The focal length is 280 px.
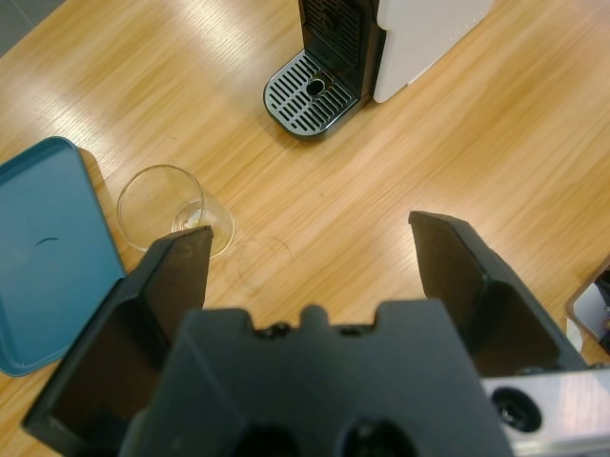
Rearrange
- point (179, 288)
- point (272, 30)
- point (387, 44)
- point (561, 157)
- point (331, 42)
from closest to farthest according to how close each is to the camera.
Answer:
point (179, 288) → point (387, 44) → point (331, 42) → point (561, 157) → point (272, 30)

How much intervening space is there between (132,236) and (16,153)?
0.811 ft

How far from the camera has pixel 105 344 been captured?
0.215 feet

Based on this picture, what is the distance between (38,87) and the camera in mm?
336

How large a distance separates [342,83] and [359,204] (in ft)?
0.40

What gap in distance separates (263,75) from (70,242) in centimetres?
28.0

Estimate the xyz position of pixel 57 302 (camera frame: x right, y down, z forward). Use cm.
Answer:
(-26.8, 5.9, 29.5)

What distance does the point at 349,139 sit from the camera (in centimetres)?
30.1

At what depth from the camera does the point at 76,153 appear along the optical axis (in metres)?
0.31

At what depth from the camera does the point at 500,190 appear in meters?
0.28

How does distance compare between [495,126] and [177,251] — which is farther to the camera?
[495,126]

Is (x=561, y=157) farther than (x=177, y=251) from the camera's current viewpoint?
Yes

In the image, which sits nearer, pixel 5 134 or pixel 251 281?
pixel 251 281

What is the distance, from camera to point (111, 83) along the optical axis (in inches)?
12.95

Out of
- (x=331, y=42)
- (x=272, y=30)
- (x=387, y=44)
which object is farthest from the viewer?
(x=272, y=30)

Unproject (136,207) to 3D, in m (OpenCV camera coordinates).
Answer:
(-0.146, -0.033, 0.237)

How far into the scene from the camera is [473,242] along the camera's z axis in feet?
0.28

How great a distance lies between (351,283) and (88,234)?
285 mm

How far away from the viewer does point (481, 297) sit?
0.08 meters

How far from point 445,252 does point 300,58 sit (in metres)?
0.28

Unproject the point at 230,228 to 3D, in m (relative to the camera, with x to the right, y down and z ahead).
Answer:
(-0.082, -0.019, 0.286)

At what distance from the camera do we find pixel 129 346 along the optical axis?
0.07 meters

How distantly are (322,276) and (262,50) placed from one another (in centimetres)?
26.5
